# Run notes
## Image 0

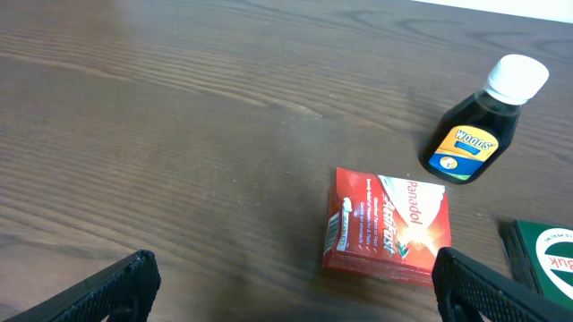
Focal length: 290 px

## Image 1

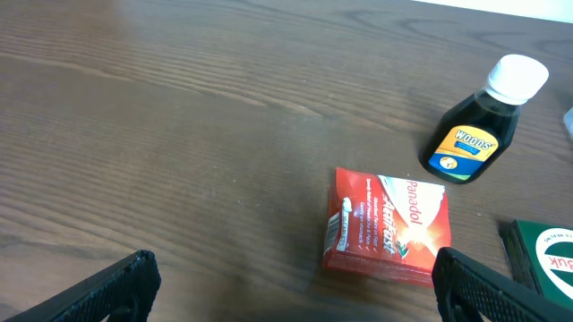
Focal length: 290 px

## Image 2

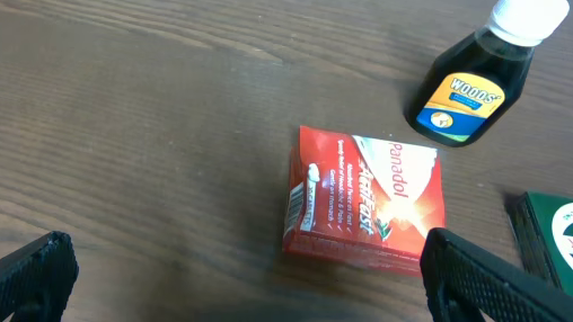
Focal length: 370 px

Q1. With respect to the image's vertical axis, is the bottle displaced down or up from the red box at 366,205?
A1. Up

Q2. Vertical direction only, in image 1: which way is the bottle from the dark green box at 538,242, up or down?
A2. Up

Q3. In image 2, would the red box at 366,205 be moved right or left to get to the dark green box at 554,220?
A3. Right

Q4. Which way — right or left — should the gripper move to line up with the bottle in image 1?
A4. Right

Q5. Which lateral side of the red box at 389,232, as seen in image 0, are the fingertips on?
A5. Left

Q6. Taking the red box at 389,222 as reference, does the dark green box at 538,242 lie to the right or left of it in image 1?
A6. Right

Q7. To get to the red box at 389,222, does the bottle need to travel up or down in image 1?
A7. Down

